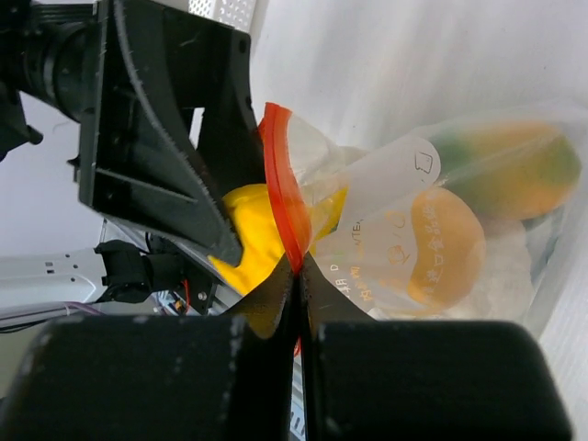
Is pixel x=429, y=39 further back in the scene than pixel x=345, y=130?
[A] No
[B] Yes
A
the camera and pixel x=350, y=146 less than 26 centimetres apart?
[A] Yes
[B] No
B
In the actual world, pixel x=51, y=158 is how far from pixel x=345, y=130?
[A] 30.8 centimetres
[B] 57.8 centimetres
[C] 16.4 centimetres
B
